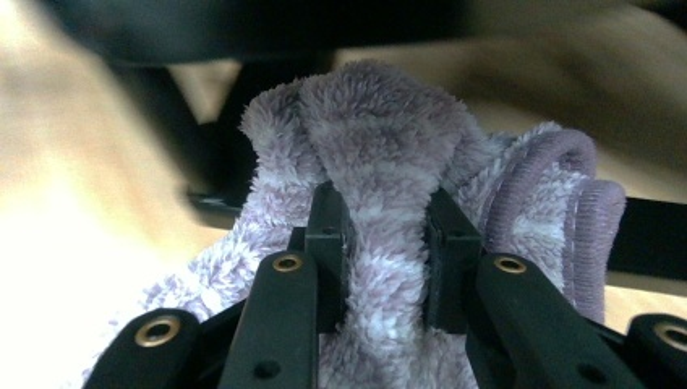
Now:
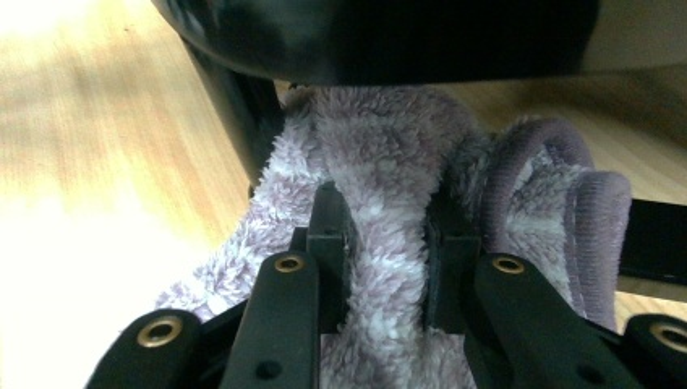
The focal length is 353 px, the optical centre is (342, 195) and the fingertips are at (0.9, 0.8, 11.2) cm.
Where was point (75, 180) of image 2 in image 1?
[5, 180]
